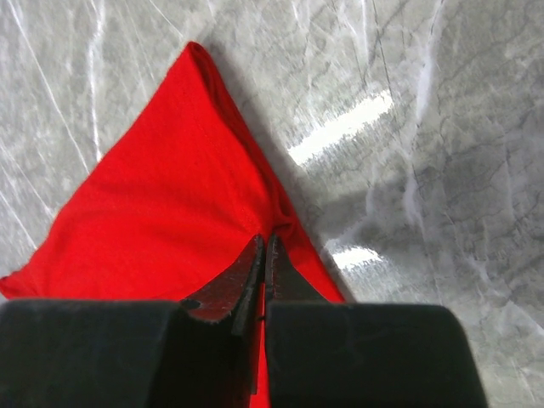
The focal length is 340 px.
Does the point at (55, 268) appear deeper in the image than the point at (512, 174)? Write 1 for yes and 0 for no. Answer: 1
Depth to the point at (201, 324), please. Answer in mm. A rough figure will do. Answer: roughly 42mm
Distance from camera to the point at (442, 248): does it exceed 220mm? Write 1 for yes and 0 for no. Answer: 0
Distance of the point at (479, 81) from the lens in mm? A rough figure will do. Answer: roughly 97mm
If I'm looking through this camera, how far away is the point at (43, 144) in mm? A rough figure will do. Answer: roughly 290mm
depth of the point at (461, 32)
Answer in mm. A rough figure will do. Answer: roughly 95mm
